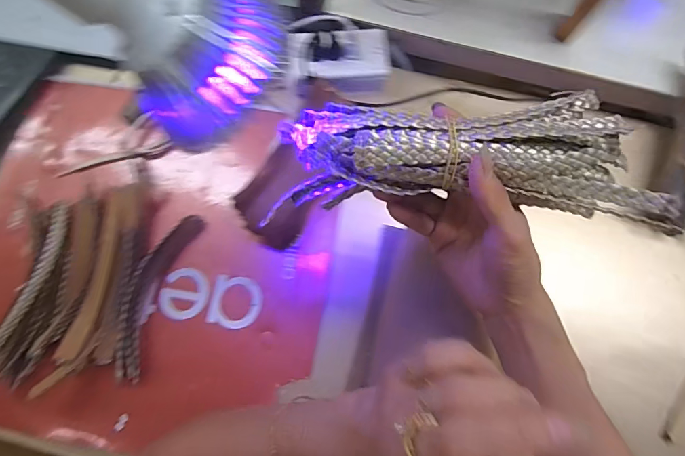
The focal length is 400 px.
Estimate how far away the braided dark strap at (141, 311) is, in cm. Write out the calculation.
Edge pixels: (190, 215), (119, 379)
Actual size ≈ 19.4 cm
Size in pixels = √((190 - 119)² + (379 - 215)²) = 179 px
Depth = focal length × actual size / size in pixels = 400 × 19.4 / 179 = 43.4 cm
